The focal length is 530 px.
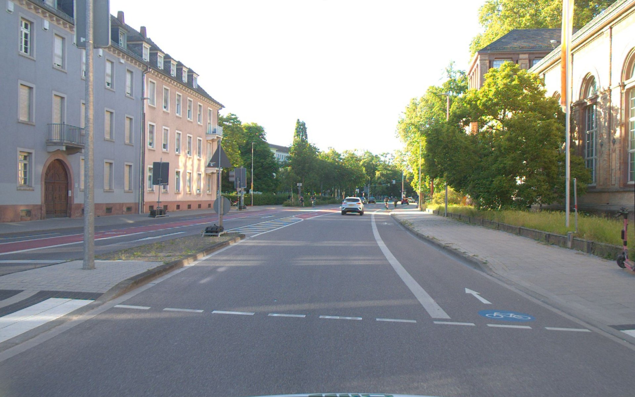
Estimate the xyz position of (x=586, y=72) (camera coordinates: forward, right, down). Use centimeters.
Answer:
(2903, 1433, -636)

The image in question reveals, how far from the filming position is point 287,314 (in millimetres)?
6889

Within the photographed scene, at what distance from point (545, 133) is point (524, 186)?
2.73 m

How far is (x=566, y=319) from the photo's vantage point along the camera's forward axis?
7.19 meters

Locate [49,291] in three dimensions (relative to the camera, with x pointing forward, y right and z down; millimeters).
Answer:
(7588, -3880, 1307)

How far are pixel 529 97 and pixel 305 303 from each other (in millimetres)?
25900

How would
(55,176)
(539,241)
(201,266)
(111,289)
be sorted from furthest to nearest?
(55,176) → (539,241) → (201,266) → (111,289)

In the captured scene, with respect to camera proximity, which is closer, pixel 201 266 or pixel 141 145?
pixel 201 266

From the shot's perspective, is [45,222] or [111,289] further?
[45,222]

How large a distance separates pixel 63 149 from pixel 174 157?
18.3 m

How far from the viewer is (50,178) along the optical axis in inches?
1228

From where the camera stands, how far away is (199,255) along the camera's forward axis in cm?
1194

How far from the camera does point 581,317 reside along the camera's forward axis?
7422 mm

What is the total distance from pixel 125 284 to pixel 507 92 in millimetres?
24958

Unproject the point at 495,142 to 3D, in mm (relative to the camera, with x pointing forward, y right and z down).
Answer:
(32951, 10689, -3099)

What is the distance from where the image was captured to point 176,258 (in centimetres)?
1131

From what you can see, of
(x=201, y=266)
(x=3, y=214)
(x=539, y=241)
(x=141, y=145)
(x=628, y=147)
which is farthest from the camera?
(x=141, y=145)

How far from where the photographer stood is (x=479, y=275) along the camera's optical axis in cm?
1139

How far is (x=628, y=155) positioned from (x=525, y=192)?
4835mm

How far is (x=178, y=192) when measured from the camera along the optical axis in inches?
1953

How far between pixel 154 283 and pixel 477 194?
75.4 ft

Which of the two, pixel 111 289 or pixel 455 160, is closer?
pixel 111 289

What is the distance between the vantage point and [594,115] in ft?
93.9
